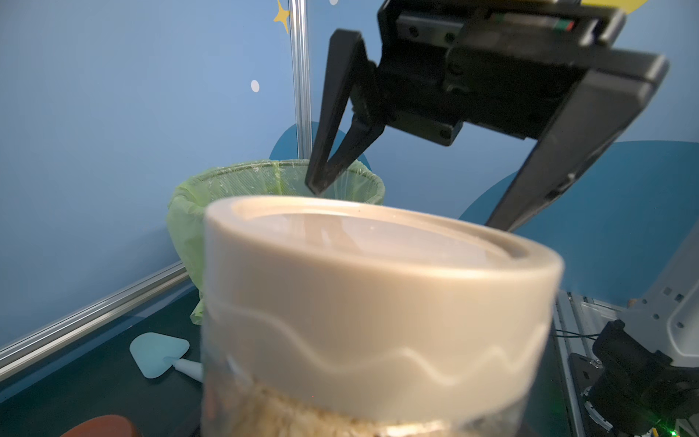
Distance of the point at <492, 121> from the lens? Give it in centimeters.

13.4 centimeters.

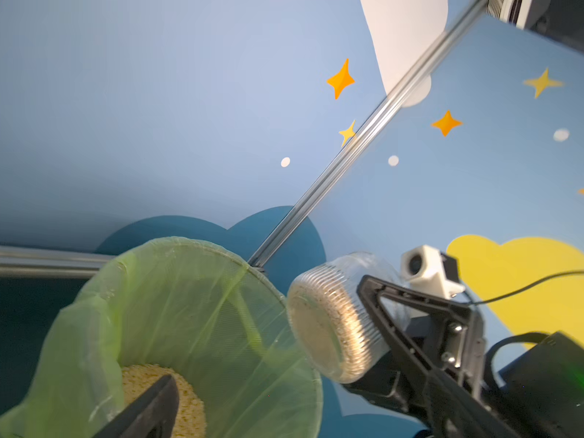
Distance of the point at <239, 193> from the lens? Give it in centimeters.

55.8 centimeters.

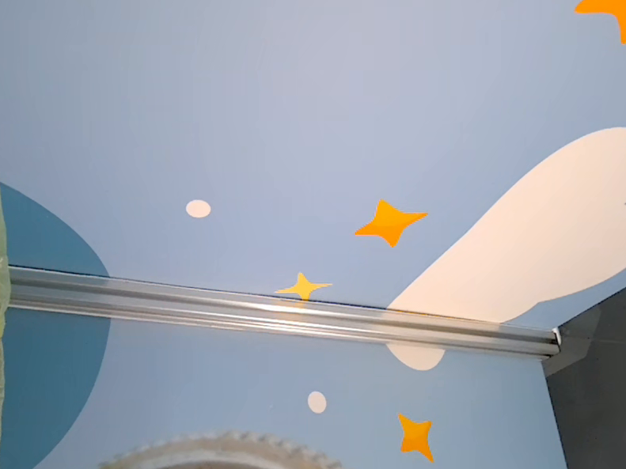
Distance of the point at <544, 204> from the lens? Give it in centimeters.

55.0 centimeters.

